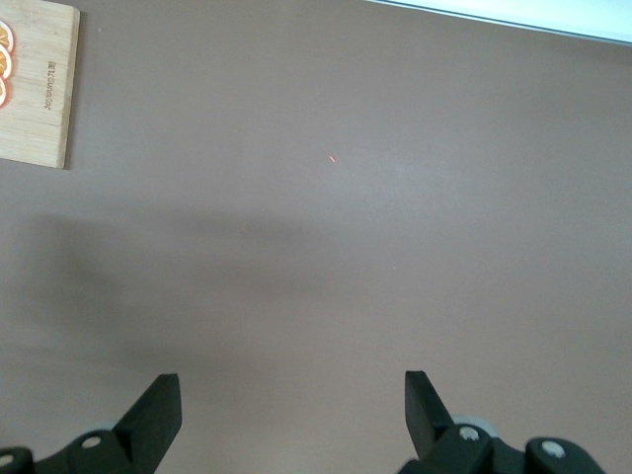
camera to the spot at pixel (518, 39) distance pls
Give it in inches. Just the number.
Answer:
22.1
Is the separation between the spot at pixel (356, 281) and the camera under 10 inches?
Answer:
No.
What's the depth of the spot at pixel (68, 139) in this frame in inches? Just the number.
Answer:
23.2
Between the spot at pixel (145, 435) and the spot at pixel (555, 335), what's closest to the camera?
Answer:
spot at pixel (145, 435)
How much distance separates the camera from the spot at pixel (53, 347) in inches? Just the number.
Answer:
24.6
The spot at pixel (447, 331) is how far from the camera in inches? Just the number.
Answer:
24.0
